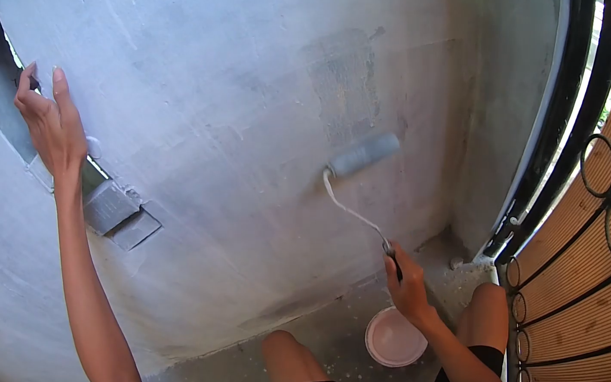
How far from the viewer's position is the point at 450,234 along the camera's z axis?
0.807 metres

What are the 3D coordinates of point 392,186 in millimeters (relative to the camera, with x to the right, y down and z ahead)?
(177, -9, 523)

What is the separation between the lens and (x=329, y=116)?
0.357 meters

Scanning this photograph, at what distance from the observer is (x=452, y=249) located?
2.558 feet

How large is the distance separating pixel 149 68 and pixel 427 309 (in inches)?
21.26

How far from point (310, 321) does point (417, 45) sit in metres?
0.831

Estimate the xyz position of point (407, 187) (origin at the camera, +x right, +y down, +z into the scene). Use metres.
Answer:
(0.217, -0.007, 0.542)

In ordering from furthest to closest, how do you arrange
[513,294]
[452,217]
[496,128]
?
[452,217]
[513,294]
[496,128]

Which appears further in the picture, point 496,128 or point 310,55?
point 496,128

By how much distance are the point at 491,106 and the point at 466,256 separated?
0.535 meters

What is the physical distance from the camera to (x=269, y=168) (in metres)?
0.382

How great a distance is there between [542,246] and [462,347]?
31.6cm

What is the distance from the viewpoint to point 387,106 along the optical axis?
377mm

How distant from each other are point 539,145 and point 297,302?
2.489 feet

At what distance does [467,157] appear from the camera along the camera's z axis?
537 mm

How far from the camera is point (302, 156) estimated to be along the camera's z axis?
38.8cm

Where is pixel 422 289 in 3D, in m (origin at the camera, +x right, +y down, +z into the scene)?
(0.205, 0.174, 0.414)

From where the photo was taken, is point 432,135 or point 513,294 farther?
point 513,294

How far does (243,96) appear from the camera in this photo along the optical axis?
0.968 ft

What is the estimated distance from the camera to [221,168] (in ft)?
1.147

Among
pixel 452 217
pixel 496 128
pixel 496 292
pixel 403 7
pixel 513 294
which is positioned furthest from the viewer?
pixel 452 217

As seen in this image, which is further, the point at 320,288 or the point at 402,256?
the point at 320,288

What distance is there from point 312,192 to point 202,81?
25.6cm
